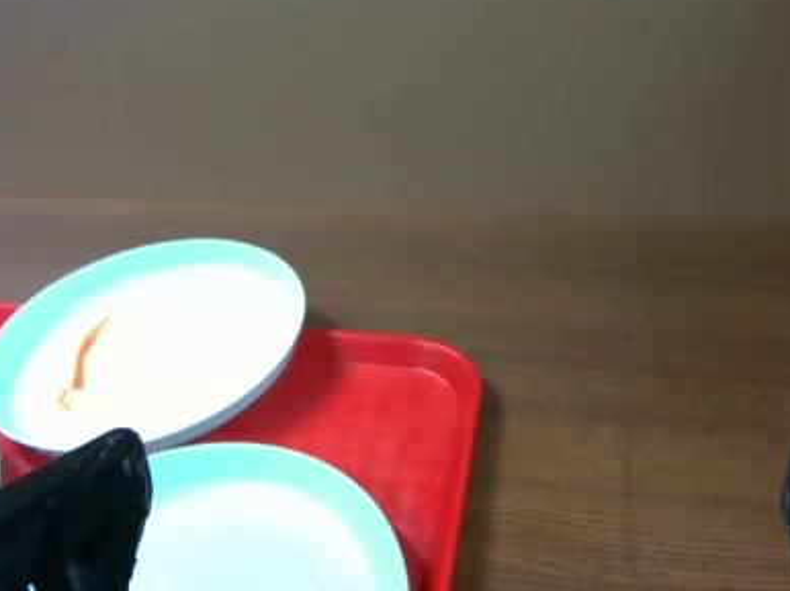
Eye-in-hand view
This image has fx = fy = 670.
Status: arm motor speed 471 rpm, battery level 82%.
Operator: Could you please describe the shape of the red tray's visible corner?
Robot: Rounded
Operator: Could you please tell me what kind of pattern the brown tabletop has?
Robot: A wood grain pattern
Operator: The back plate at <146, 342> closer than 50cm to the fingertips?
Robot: yep
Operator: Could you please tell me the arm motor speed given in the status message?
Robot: The arm motor speed is 471 rpm.
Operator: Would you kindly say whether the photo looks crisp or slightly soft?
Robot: Slightly soft
